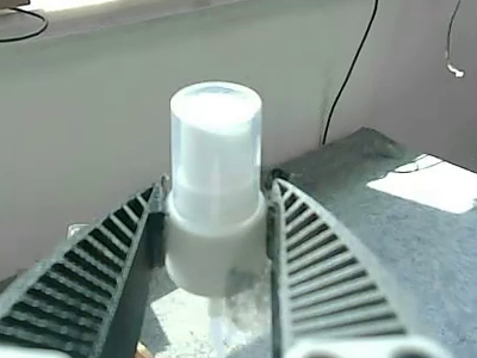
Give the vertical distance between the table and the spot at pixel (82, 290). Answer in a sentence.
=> It's 286 millimeters up.
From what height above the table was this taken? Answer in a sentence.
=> It's 352 millimeters up.
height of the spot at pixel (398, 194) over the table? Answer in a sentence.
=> Its height is 0 millimeters.
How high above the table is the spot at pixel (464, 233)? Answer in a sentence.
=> It's 0 millimeters up.
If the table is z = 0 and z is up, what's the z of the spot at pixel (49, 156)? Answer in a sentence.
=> Its height is 117 millimeters.
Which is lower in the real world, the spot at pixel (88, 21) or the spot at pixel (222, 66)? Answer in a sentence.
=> It's the spot at pixel (222, 66).
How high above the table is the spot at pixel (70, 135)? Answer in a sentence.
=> It's 132 millimeters up.
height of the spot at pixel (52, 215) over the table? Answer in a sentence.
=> Its height is 53 millimeters.
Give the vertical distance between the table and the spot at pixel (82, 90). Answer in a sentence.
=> It's 174 millimeters up.
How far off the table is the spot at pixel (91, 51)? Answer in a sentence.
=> Its height is 209 millimeters.
